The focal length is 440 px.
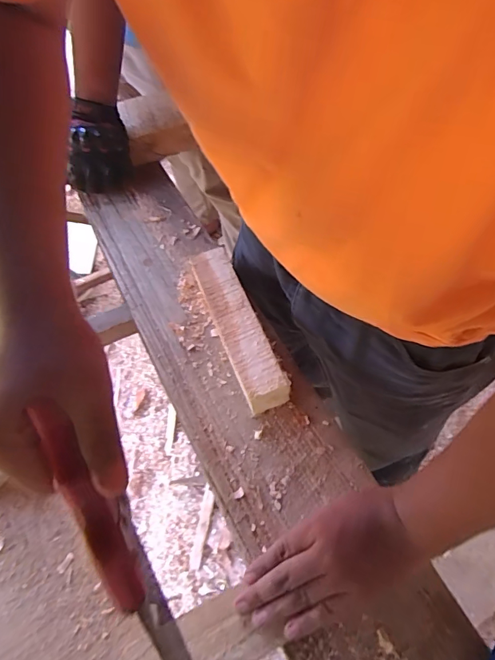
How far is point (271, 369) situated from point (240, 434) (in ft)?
0.268

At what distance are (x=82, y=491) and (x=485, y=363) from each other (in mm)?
423

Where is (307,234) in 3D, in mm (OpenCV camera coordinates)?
(43, -68, 313)

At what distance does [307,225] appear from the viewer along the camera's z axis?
11.83 inches

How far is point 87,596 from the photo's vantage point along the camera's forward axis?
0.442 meters

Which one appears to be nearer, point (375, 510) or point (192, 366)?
point (375, 510)

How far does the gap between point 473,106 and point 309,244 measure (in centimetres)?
18.1

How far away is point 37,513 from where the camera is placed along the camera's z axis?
1.607ft

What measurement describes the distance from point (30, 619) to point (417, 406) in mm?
460

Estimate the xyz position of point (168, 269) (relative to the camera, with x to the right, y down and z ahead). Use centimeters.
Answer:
(-11.7, -9.1, 66.5)

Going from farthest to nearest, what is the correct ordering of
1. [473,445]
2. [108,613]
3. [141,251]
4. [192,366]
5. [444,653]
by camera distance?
[141,251] > [192,366] > [108,613] > [444,653] > [473,445]

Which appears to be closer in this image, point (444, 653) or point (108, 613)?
point (444, 653)

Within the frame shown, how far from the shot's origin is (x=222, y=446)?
1.660 feet

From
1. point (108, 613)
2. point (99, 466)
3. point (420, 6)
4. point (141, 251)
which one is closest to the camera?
point (420, 6)

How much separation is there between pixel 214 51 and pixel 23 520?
482 millimetres

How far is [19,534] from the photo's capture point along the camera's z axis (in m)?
0.478

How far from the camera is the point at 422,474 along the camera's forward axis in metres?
0.361

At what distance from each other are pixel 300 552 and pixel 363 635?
92mm

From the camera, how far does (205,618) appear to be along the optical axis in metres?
0.419

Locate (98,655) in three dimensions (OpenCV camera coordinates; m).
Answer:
(-0.132, 0.290, 0.418)

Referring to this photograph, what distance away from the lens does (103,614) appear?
431 millimetres

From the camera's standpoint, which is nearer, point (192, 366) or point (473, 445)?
point (473, 445)

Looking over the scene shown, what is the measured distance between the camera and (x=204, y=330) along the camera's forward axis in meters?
0.593
